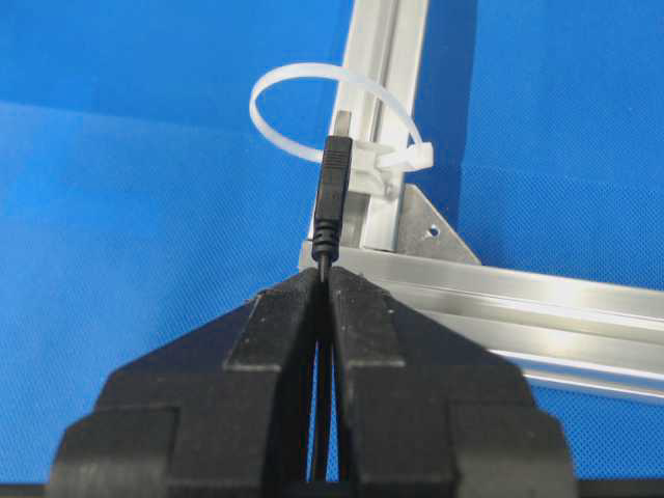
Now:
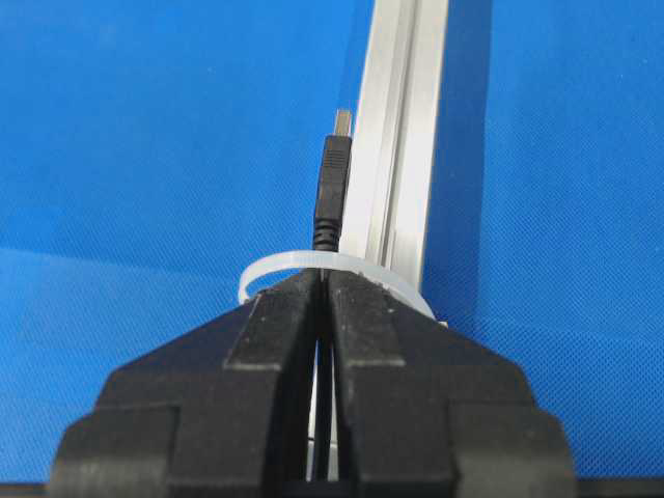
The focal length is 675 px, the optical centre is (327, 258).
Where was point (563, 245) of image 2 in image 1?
[545, 105]
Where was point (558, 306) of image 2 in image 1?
[537, 155]
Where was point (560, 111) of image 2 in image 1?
out of view
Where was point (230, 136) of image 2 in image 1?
[247, 16]
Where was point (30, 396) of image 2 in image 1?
[73, 226]
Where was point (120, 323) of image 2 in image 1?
[150, 168]
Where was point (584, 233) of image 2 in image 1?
[564, 96]
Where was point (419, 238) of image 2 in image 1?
[411, 85]
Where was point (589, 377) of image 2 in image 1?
[562, 212]
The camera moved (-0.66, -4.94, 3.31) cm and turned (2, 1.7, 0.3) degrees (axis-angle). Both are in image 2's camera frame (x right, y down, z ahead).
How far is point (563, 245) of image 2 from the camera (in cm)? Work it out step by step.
Match in image 1: (545, 105)
Lens distortion: small
Corrected for the turn = (545, 105) rotated by (-2, -1.7, -0.3) degrees = (521, 130)
Parallax in y = 130 - 245 = -115 px
Pixels from centre = 130 - 258 = -128 px
Depth = (focal length * move down - pixels from centre * move ahead) / parallax = (675 * (-4.94) - (-128) * 3.31) / (-115) = (-3334.5 - (-423.68)) / (-115) = -2910.82 / (-115) = 25.3 cm
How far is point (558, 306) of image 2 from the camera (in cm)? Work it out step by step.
Match in image 1: (537, 155)
Lens distortion: small
Corrected for the turn = (537, 155) rotated by (-2, -1.7, -0.3) degrees = (514, 179)
Parallax in y = 179 - 306 = -127 px
Pixels from centre = 179 - 258 = -79 px
Depth = (focal length * move down - pixels from centre * move ahead) / parallax = (675 * (-4.94) - (-79) * 3.31) / (-127) = (-3334.5 - (-261.49)) / (-127) = -3073.01 / (-127) = 24.2 cm
